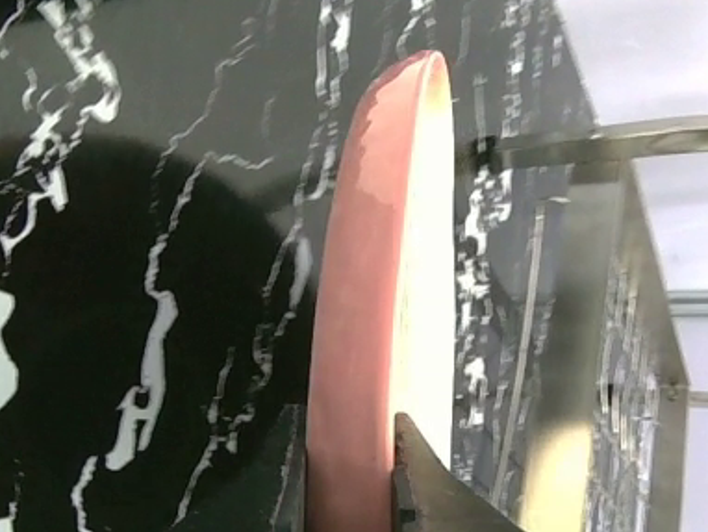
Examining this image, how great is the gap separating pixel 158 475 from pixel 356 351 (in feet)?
0.391

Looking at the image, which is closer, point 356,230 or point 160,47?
point 356,230

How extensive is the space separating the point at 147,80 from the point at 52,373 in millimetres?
87

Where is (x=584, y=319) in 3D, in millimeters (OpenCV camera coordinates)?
(118, 28, 366)

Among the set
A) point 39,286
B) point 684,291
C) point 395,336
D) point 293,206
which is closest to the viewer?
point 395,336

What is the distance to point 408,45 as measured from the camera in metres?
0.353

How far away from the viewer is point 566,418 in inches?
13.44

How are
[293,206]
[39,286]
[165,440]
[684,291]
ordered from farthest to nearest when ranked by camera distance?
[684,291]
[293,206]
[165,440]
[39,286]

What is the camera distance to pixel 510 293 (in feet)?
1.542

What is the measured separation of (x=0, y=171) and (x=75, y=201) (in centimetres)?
2.1

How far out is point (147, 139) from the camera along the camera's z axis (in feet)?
0.684

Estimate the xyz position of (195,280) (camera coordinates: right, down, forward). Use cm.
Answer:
(-4.8, 0.5, 22.2)

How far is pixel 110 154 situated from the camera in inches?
7.76

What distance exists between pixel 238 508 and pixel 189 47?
17.0 centimetres

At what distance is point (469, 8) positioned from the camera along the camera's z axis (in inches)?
16.69

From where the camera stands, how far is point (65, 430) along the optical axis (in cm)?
17.9

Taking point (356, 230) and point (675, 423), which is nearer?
point (356, 230)

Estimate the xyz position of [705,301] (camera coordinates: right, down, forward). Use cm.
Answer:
(46.9, 4.7, 95.3)

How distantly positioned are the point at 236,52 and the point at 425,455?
0.562ft

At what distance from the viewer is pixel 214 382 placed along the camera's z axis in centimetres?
22.6

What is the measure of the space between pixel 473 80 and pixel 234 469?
282 mm

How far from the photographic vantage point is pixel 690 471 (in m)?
0.873

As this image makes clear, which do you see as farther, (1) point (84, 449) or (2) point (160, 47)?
(2) point (160, 47)
